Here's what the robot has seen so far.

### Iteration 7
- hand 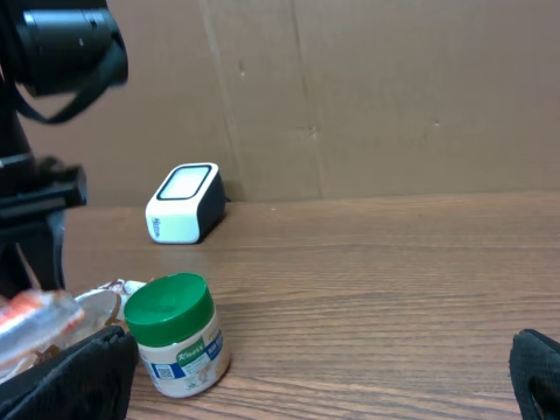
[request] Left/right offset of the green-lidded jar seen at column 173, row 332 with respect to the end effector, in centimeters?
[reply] That's 12.0 centimeters left.

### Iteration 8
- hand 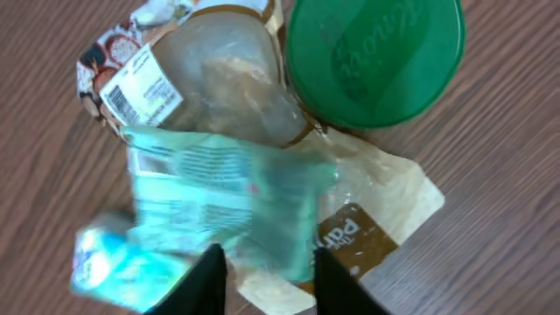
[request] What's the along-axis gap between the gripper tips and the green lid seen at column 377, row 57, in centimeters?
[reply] Approximately 4.3 centimeters.
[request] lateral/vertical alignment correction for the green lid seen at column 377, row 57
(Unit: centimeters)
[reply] The move is 3.8 centimeters right and 6.0 centimeters up.
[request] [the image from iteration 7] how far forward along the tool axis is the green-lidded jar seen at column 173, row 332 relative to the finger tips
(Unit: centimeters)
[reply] It's 14.8 centimeters.
